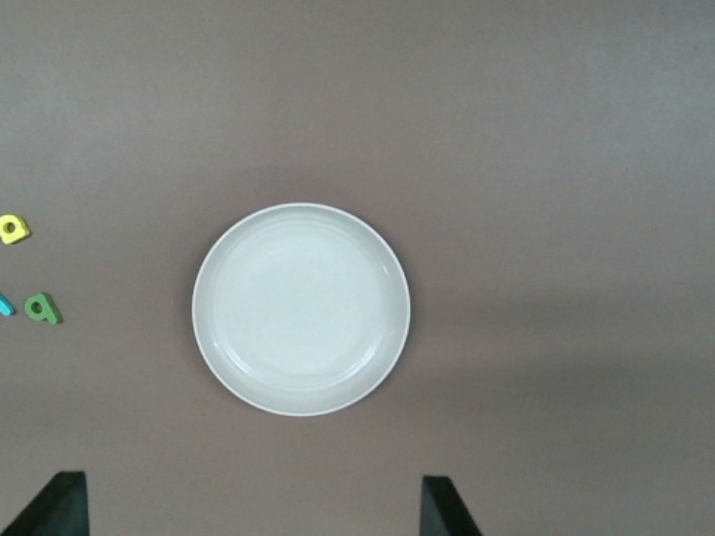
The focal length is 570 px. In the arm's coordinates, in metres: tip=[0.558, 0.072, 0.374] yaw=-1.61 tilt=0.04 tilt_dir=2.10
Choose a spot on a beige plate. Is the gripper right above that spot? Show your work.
Beige plate: pixel (302, 306)
Where the gripper would land: (295, 290)
Offset right in the image: about 0.007 m
Offset up in the image: about -0.016 m
Image right, in the arm's axes = (cos(yaw), sin(yaw)) = (cos(-1.61), sin(-1.61)) = (-0.039, -0.999)
Image up, in the arm's axes = (-sin(yaw), cos(yaw)) = (0.999, -0.039)
Move = offset right * image right + offset up * image up = 0.007 * (-0.039, -0.999) + (-0.016) * (0.999, -0.039) = (-0.016, -0.006) m
Goal = tip + move = (0.558, 0.072) + (-0.016, -0.006) = (0.542, 0.066) m
Distance to move = sqrt((-0.016)^2 + (-0.006)^2) = 0.017 m
Lined up (within 0.02 m)? 0.017 < 0.02, so yes
